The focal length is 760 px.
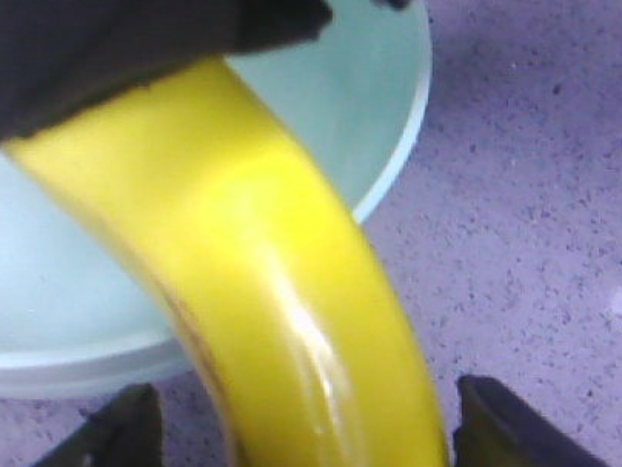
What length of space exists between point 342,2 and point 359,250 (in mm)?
170

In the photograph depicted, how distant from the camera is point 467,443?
0.11m

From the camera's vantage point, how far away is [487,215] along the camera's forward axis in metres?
0.30

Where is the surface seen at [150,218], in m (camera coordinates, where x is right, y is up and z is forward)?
(-0.021, 0.002, 0.100)

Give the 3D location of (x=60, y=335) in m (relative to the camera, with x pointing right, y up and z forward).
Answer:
(-0.079, -0.032, 0.240)

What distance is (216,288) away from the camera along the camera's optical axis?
0.10 meters

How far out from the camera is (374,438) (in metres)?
0.10

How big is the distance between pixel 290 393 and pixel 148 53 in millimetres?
45

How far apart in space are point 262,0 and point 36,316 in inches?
7.06

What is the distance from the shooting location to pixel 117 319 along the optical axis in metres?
0.25

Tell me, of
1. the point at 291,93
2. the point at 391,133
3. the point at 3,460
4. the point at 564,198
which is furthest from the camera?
the point at 564,198

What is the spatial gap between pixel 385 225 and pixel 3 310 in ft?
0.46

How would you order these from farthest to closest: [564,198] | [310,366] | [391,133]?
[564,198] → [391,133] → [310,366]

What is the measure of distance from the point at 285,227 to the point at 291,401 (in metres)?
0.02

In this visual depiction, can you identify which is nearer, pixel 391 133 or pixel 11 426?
pixel 391 133

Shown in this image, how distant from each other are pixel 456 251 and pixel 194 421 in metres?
0.12

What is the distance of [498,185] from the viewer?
0.31 metres

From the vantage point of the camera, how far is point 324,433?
9.5cm

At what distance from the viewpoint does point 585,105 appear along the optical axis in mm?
338

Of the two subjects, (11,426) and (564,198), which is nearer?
(11,426)

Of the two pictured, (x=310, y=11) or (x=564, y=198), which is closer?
(x=310, y=11)

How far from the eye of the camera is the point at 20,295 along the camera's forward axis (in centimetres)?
24.4

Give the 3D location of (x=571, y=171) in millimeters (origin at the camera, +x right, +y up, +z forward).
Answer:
(108, 25, 317)
